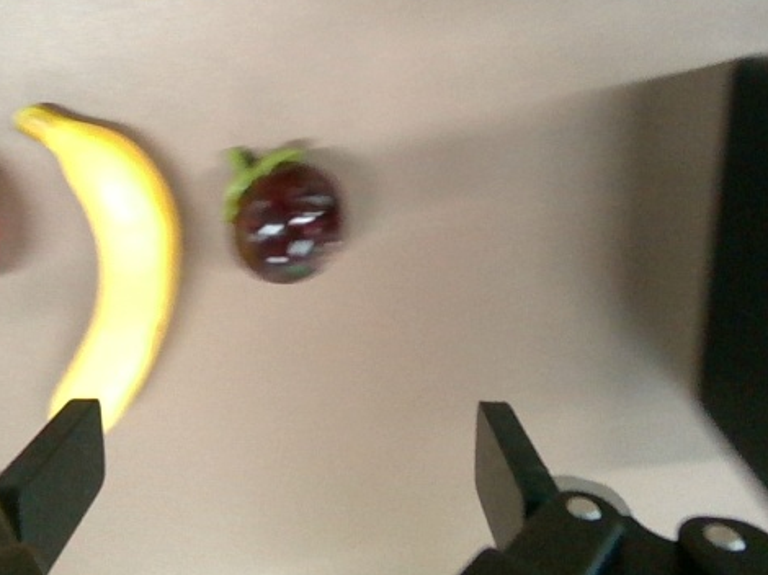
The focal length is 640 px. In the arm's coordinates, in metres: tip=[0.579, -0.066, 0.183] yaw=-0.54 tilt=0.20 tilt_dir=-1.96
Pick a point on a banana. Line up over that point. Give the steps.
Banana: at (118, 270)
Spot straight below the gripper: (297, 245)
Error right in the picture: about -0.091 m
Error up in the picture: about -0.018 m
Picture right, in the arm's axes = (cos(yaw), sin(yaw)) = (cos(-0.54), sin(-0.54)) = (0.858, -0.514)
Picture up, in the arm's axes = (-sin(yaw), cos(yaw)) = (0.514, 0.858)
Move = error right * picture right + error up * picture up = -0.091 * (0.858, -0.514) + (-0.018) * (0.514, 0.858) = (-0.087, 0.031) m
Goal = tip + move = (0.579, -0.066) + (-0.087, 0.031) = (0.492, -0.035) m
Length of the move = sqrt((-0.087)^2 + 0.031^2) = 0.092 m
Lined up before the move (within 0.02 m)? 0.092 >= 0.02, so no
